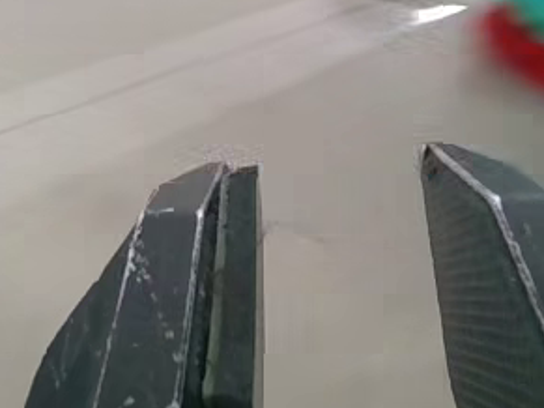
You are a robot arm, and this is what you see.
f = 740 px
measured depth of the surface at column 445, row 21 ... 41.5 centimeters
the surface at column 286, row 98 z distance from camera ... 31.3 centimeters
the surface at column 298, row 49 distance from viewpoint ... 35.4 centimeters
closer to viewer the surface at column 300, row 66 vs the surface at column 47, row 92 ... the surface at column 47, row 92
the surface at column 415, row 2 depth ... 42.9 centimeters
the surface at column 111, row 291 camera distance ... 6.8 centimeters
